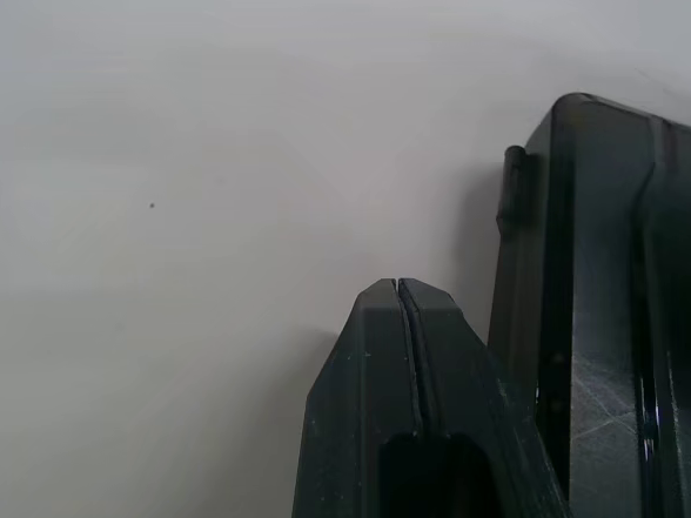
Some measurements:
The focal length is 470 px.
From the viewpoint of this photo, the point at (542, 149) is 11.7cm away.
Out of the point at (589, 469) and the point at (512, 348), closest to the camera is the point at (589, 469).
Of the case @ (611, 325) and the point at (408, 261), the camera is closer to the case @ (611, 325).
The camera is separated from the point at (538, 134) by 12.2cm.
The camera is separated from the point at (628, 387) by 8.1cm.
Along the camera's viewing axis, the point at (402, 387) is 6.1cm out.
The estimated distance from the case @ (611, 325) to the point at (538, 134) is 5.8cm.
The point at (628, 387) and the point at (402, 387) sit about 4.8cm from each other.
